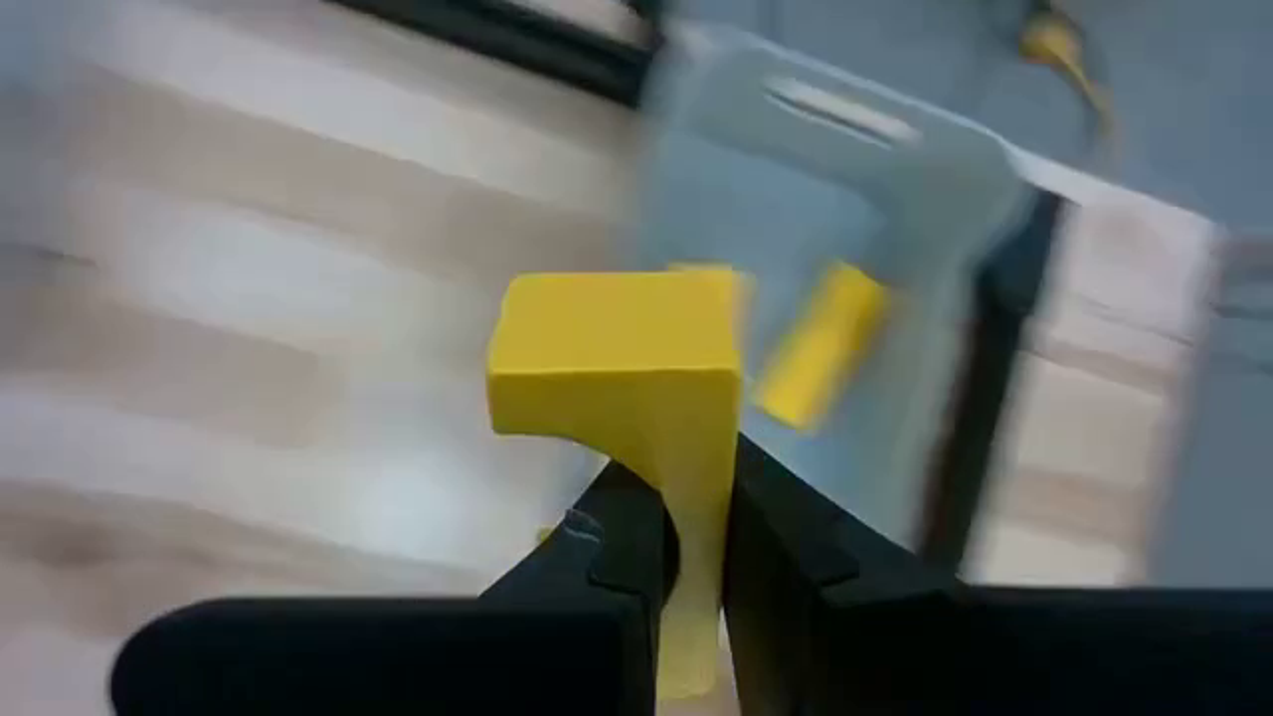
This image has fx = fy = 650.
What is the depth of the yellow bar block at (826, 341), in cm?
29.4
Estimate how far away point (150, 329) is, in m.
0.26
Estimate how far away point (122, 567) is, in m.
0.26
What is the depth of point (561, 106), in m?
0.28
